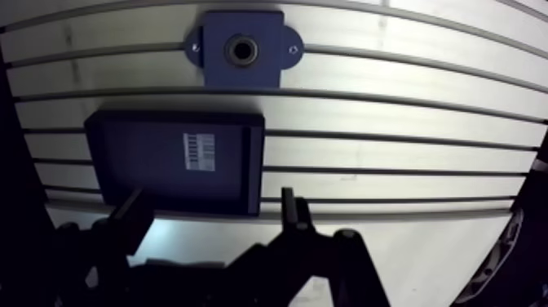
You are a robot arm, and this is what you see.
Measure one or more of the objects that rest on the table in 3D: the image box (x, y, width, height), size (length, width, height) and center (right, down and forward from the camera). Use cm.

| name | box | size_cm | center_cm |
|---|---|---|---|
| blue mounting block | [184, 11, 119, 78] | [11.4, 7.4, 2.5] | [-3.0, -10.4, 29.2] |

